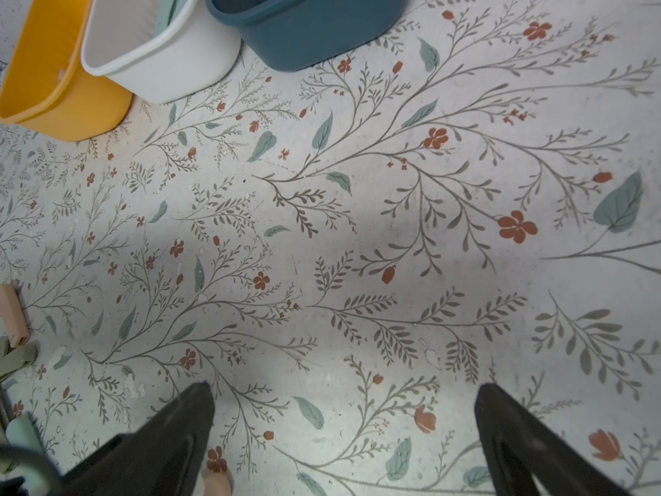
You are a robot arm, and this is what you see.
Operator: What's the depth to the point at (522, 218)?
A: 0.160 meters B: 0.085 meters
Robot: A
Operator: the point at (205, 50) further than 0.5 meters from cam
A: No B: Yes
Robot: A
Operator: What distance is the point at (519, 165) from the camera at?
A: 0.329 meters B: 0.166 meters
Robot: B
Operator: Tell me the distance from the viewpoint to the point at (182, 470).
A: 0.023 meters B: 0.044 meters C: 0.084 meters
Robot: C
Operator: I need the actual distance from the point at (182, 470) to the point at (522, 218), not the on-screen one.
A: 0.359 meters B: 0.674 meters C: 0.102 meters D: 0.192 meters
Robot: D
